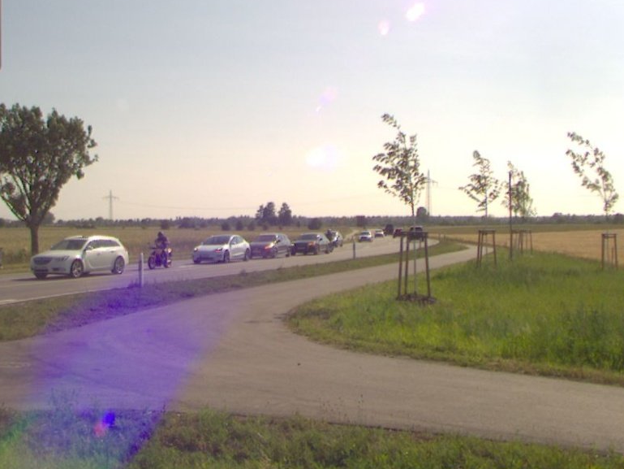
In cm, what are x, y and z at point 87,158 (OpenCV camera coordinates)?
(-1500, -483, 5167)

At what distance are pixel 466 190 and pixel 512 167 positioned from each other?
1501cm

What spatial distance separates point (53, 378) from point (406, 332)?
7042mm

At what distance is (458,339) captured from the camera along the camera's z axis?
44.2 ft

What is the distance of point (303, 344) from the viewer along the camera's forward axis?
43.7ft

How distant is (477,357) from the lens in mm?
12167

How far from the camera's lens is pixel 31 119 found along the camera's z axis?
1809 inches

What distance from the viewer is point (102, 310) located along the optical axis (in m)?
17.8

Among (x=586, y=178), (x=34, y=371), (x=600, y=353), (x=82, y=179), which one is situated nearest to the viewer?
(x=34, y=371)

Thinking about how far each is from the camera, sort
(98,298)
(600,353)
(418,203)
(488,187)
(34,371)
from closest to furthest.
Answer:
(34,371) < (600,353) < (98,298) < (418,203) < (488,187)

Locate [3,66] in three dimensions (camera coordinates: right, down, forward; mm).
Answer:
(-3927, -2059, 9747)

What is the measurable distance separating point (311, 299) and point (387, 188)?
11.5 feet

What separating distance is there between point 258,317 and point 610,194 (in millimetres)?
25151

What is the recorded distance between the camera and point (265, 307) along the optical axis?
19.5m

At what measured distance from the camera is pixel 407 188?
21.7m

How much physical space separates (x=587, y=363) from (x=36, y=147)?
39.7 m

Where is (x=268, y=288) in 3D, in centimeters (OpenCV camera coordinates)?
(-145, 165, 2568)

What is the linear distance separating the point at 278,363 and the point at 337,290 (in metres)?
14.2

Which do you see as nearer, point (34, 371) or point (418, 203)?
point (34, 371)

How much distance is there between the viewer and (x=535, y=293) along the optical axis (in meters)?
26.2

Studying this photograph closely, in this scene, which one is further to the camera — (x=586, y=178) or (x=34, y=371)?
(x=586, y=178)

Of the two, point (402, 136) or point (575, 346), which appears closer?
point (575, 346)

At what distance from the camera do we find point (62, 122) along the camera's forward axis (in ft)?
154
